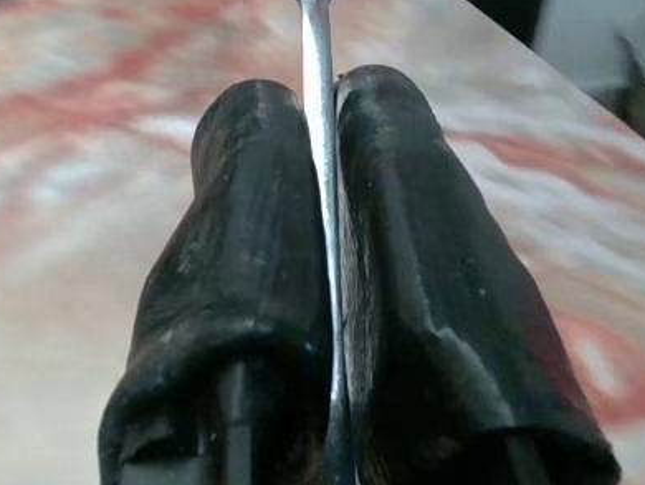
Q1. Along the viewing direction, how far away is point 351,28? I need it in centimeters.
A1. 44 cm.

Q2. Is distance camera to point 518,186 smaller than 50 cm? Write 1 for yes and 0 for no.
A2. 1

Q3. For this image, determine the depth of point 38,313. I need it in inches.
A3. 9 in.

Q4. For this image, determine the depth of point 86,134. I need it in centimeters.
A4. 32 cm.

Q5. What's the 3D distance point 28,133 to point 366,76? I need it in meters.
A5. 0.27 m.

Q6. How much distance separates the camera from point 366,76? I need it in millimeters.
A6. 97 mm.

